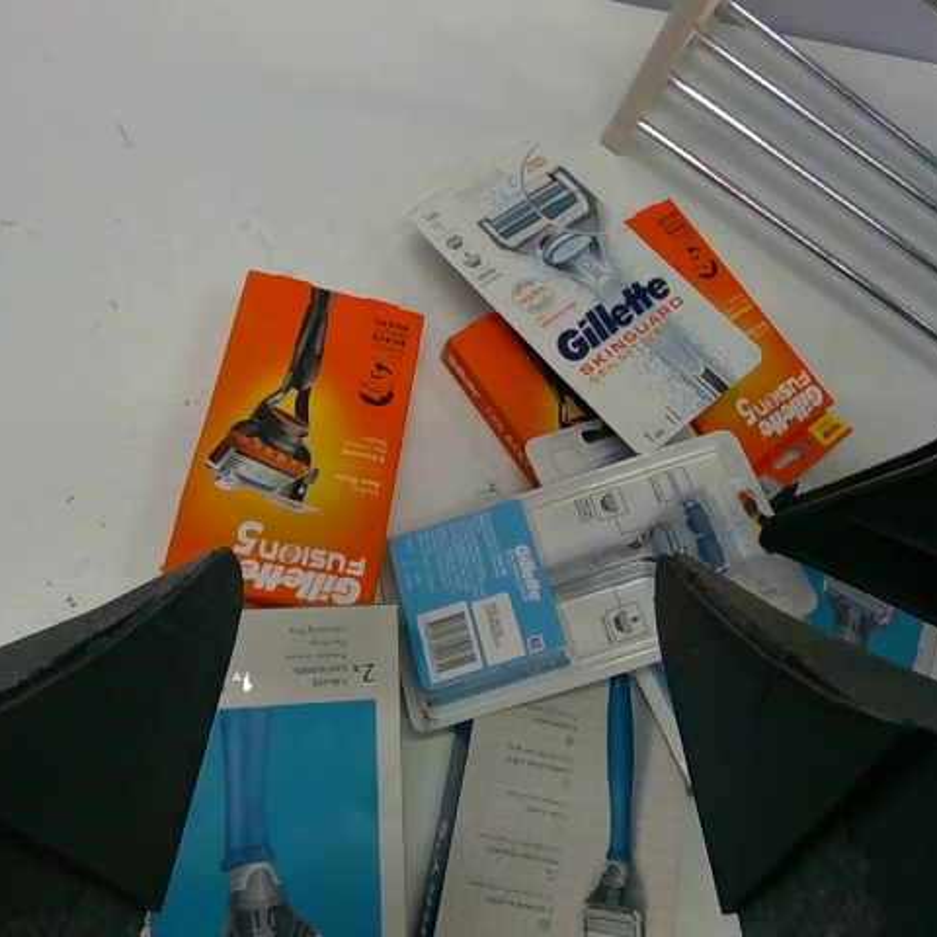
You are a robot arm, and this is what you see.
Q1. Was the camera aimed too far left to have the white Gillette Skinguard card @ (625, 330) centred?
A1. yes

Q2. Which side of centre, right or left, is the only one the white Gillette Skinguard card @ (625, 330) is present in?
A2. right

